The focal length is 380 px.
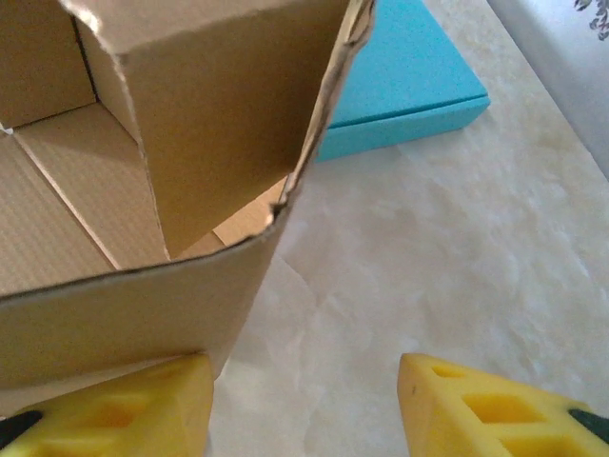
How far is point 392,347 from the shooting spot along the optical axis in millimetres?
195

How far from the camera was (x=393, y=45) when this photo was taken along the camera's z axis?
250 mm

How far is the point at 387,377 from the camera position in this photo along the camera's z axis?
18.8cm

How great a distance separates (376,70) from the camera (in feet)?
0.774

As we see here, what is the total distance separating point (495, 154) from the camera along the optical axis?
0.890ft

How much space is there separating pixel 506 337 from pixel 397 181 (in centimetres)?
11.2

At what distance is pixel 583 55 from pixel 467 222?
8.23 inches

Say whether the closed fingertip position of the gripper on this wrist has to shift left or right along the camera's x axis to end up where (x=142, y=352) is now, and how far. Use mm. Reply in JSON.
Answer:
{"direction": "left", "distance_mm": 35}

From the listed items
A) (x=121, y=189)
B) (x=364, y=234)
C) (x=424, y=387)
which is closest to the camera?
(x=424, y=387)

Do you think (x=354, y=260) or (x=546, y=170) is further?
(x=546, y=170)

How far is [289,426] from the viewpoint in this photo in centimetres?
17.0

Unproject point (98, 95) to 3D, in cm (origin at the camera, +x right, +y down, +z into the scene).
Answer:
(-11.5, -7.6, 20.7)

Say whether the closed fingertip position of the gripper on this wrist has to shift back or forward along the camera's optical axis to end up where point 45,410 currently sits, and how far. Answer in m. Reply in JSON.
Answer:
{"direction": "back", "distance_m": 0.029}

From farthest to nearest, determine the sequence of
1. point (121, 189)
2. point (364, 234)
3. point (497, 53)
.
point (497, 53)
point (364, 234)
point (121, 189)

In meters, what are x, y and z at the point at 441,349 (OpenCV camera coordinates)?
(0.073, 0.063, 0.200)

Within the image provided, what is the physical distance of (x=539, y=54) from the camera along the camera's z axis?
0.345m

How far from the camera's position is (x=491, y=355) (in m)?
0.205

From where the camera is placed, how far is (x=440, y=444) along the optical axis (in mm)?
69

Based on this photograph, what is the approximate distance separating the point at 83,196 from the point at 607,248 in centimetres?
33.1

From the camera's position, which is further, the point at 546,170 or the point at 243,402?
the point at 546,170

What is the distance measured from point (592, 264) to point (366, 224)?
6.25 inches

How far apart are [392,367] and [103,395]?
0.151 m

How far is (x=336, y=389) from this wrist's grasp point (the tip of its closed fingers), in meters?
0.097

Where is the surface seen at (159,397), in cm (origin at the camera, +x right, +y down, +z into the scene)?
(-2.7, 3.1, 6.9)

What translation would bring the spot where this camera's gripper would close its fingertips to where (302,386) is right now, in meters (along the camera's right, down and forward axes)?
(-0.002, 0.038, 0.085)

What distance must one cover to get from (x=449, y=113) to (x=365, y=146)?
5.9 centimetres

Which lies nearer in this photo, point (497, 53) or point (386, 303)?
point (386, 303)
